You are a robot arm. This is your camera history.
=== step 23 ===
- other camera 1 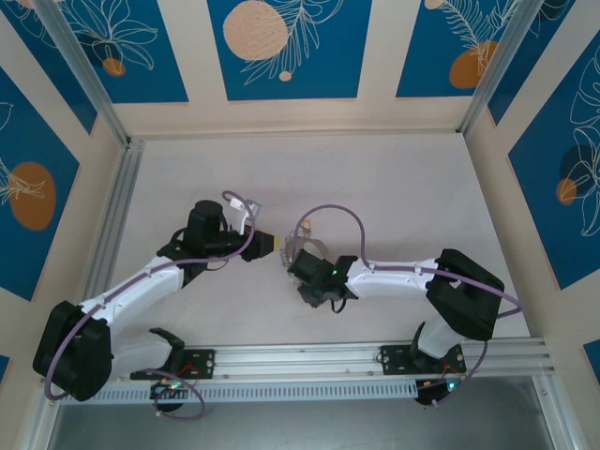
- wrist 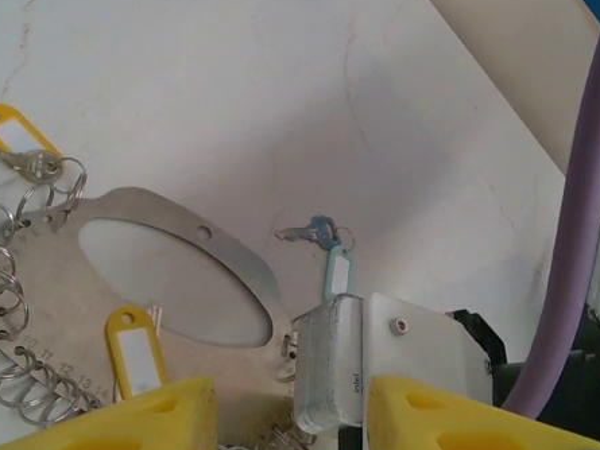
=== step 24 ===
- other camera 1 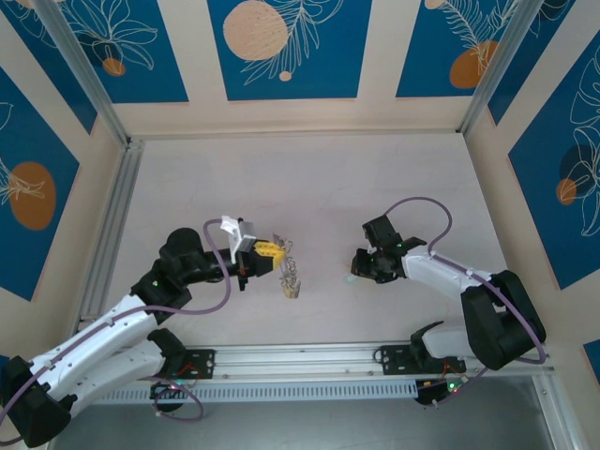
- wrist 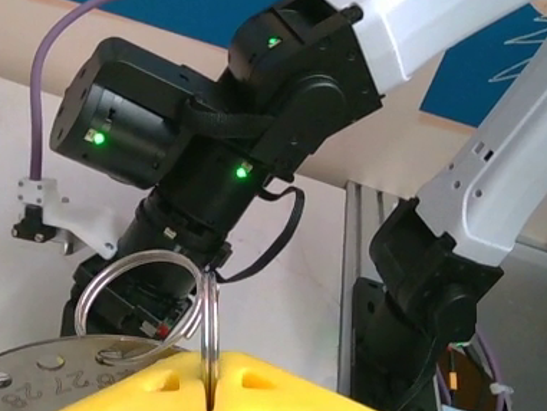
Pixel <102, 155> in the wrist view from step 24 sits 28.5 cm from the camera.
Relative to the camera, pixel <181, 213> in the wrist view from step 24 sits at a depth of 32.5 cm.
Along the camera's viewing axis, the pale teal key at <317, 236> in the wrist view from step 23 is 35.6 cm out.
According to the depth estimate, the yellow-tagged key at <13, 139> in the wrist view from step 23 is 25.2 cm from the camera.
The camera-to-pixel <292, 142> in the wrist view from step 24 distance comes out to 30.4 cm.
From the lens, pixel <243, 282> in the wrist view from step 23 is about 30.2 cm away.
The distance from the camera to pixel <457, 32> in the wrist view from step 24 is 31.3 cm.
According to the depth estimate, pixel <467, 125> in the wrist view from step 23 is 56.7 cm from the camera.
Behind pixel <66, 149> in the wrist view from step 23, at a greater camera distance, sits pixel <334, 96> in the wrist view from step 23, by 16.9 cm.
